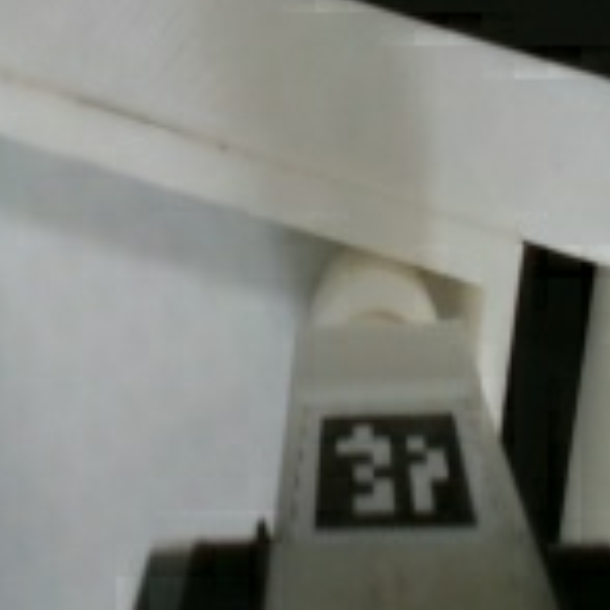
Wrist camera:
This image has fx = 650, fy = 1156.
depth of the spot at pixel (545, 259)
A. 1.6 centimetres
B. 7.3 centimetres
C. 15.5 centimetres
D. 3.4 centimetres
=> C
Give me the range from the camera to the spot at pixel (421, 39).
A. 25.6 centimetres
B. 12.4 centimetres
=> B
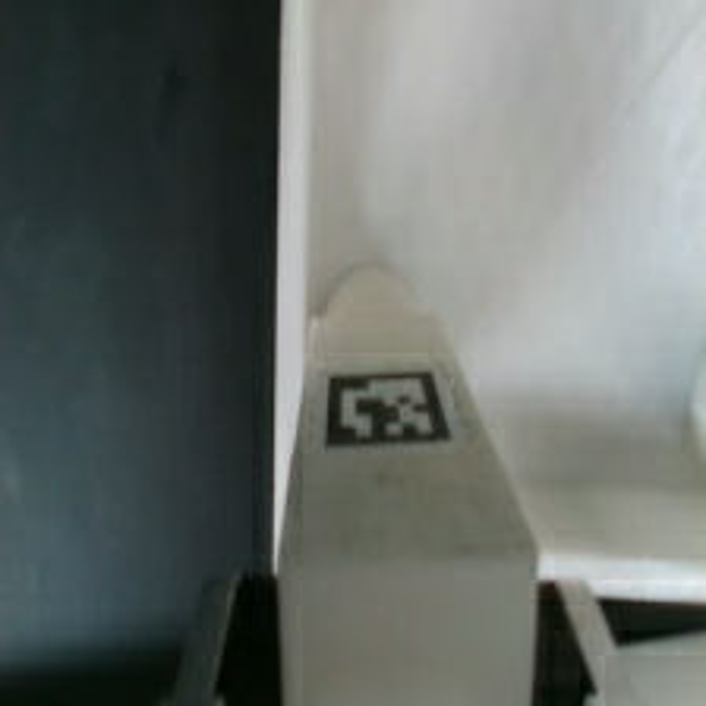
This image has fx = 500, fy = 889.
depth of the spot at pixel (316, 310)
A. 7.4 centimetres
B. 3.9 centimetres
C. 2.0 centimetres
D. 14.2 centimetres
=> D
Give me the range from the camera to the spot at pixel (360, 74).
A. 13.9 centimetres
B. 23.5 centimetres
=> A
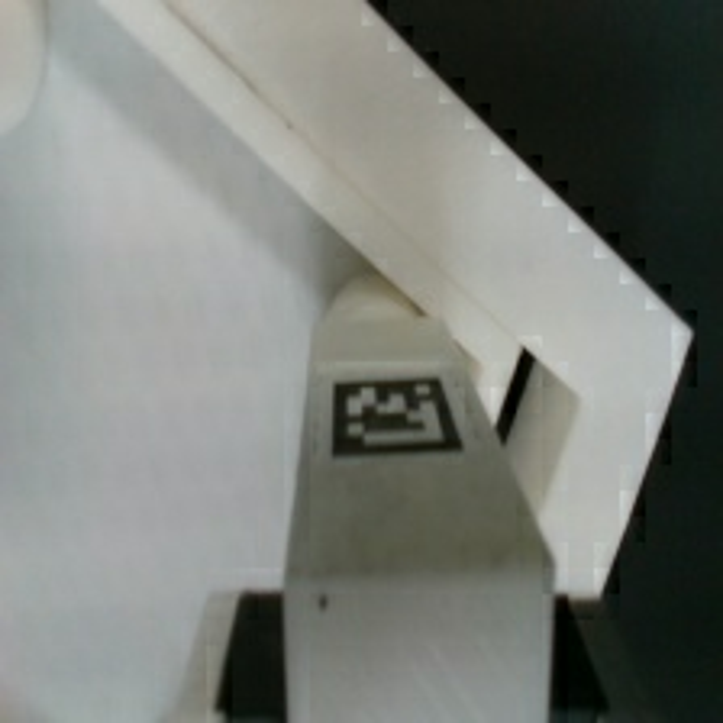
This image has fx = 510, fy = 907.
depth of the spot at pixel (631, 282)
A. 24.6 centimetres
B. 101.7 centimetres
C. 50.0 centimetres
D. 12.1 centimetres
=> D
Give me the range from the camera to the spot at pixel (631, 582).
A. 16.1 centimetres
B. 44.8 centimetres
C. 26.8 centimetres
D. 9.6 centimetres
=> A
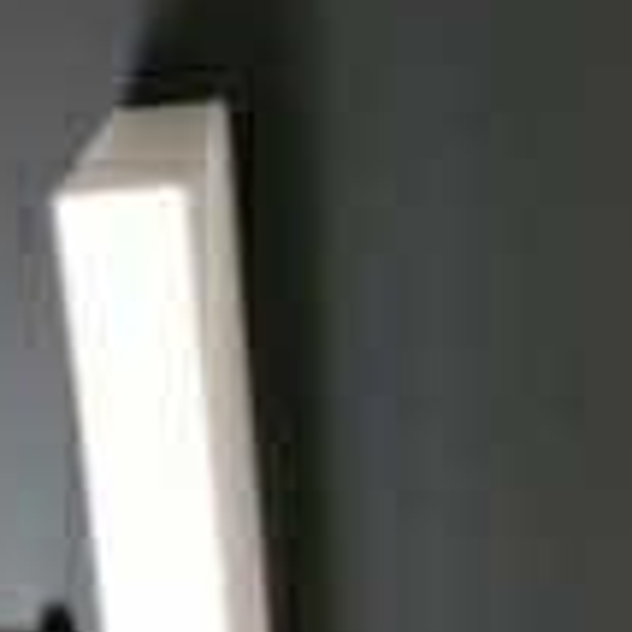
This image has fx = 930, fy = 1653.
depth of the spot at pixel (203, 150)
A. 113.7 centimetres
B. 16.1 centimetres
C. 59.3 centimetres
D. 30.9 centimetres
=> B
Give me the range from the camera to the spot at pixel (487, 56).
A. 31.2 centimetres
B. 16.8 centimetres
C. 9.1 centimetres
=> B
